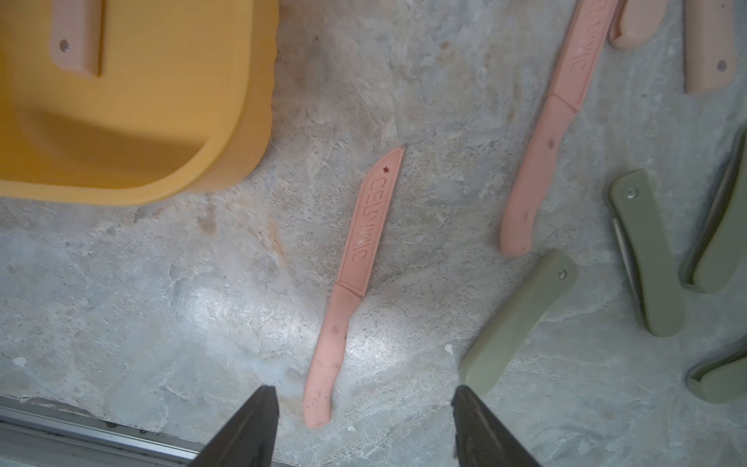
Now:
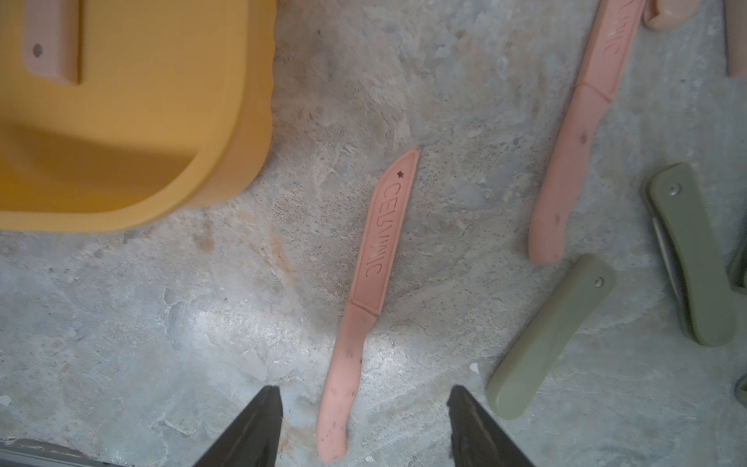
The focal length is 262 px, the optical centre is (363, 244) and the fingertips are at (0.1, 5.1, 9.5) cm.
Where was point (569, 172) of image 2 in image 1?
[537, 174]
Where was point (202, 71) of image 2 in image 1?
[210, 69]
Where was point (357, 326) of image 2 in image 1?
[343, 306]
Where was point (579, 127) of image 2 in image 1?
[547, 133]
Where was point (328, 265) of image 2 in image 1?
[318, 250]
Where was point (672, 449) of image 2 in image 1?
[627, 431]
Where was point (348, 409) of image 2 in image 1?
[333, 381]
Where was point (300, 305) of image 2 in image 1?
[293, 285]
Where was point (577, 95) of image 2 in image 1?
[547, 104]
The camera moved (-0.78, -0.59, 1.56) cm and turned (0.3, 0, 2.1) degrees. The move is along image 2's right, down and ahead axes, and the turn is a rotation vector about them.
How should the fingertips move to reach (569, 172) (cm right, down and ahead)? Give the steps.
In image 1: (537, 174)
Lens distortion: small
With the camera's turn undone = (537, 174) rotated by (-0.3, 0, -2.1) degrees = (534, 169)
Disparity in x = 534 − 569 = -35 px
Pixels from centre = 534 − 363 = 171 px
Depth = (focal length × move right − pixels from centre × move ahead) / disparity = (262 × (-0.78) − 171 × 1.56) / (-35) = (-204.36 − 266.76) / (-35) = -471.12 / (-35) = 13.5 cm
Right of the camera ≈ 10.6 cm
Down from the camera ≈ -3.5 cm
Offset = (right, down, depth) − fingertips = (10.6, -3.5, 13.5) − (0.1, 5.1, 9.5) = (10.5, -8.6, 4.0) cm
Would closing now pinch that exact spot? no
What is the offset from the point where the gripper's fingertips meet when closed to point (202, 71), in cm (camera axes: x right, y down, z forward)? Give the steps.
In image 1: (210, 69)
Lens distortion: small
With the camera's turn undone = (210, 69) rotated by (-0.3, 0, -2.1) degrees = (204, 77)
Disparity in y = 77 − 71 = 6 px, too small to triangulate
Estimated depth ≈ 13.6 cm
Right of the camera ≈ -8.4 cm
Down from the camera ≈ -8.4 cm
Offset = (right, down, depth) − fingertips = (-8.4, -8.4, 13.6) − (0.1, 5.1, 9.5) = (-8.5, -13.5, 4.1) cm
Would closing now pinch that exact spot? no
